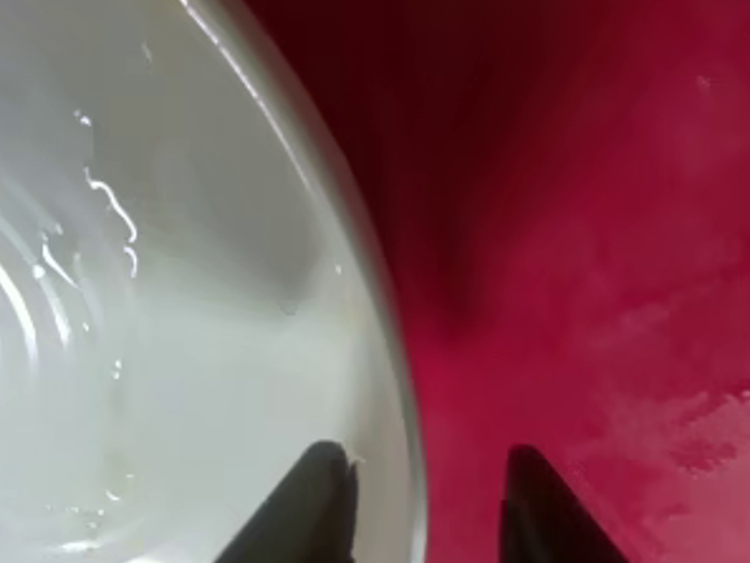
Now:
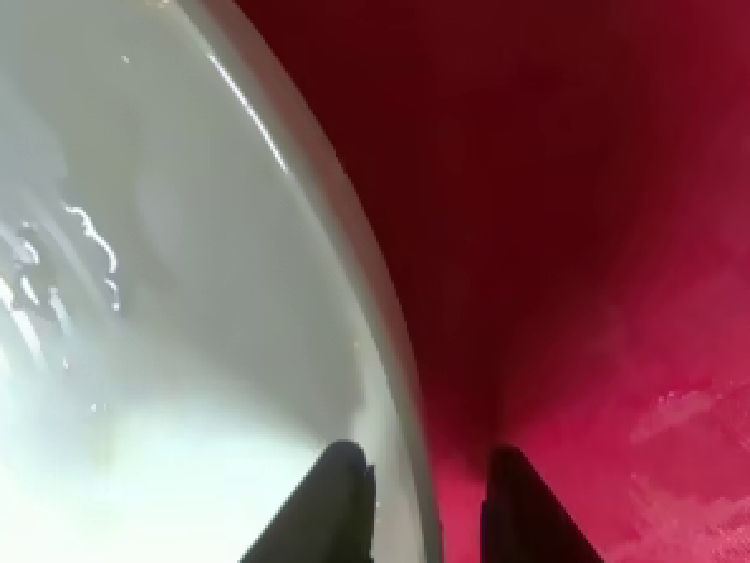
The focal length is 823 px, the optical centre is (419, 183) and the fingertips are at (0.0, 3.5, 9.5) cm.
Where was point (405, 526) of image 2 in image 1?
[391, 436]
